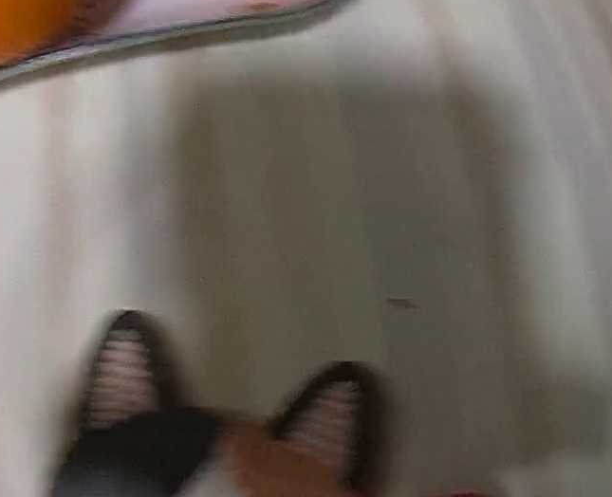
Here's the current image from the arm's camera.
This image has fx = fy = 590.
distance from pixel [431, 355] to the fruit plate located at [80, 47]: 6.2 in
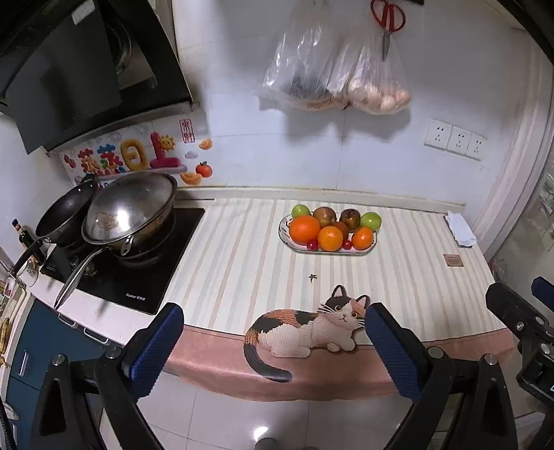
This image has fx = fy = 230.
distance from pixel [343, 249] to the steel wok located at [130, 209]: 22.0 in
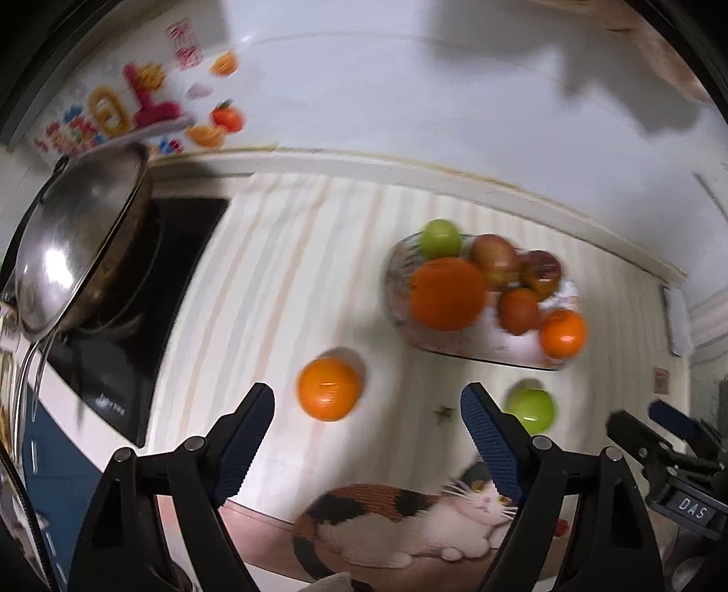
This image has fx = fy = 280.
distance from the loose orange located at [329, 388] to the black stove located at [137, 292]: 11.2 in
